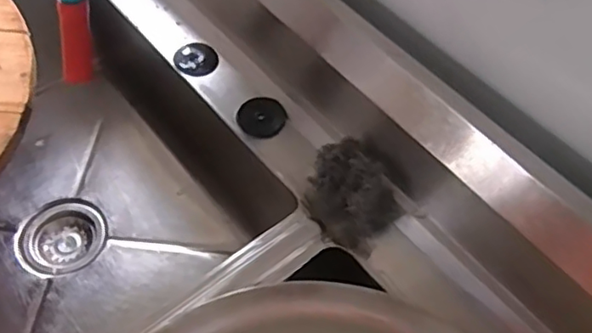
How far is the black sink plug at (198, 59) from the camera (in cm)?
73.6
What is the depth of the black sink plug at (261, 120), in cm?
68.0
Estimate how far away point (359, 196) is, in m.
0.568
